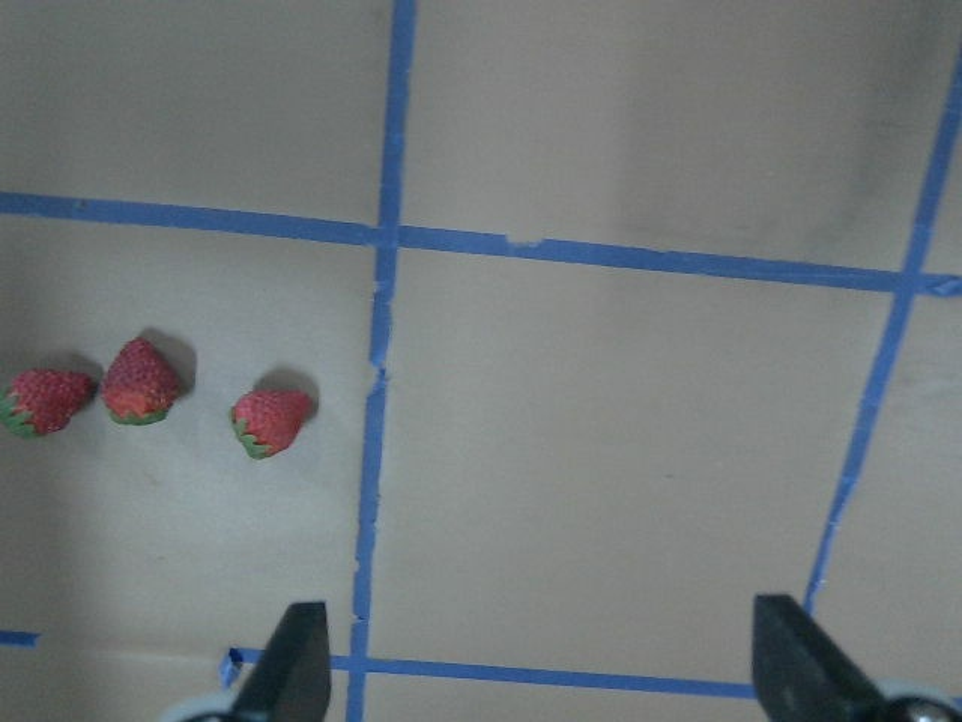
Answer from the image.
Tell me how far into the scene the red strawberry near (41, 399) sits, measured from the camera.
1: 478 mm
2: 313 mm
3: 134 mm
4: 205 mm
2: 313 mm
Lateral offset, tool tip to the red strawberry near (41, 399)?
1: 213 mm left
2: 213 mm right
1: 213 mm left
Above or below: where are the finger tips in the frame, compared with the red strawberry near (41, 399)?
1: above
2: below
2: below
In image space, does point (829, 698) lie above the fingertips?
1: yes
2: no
2: no
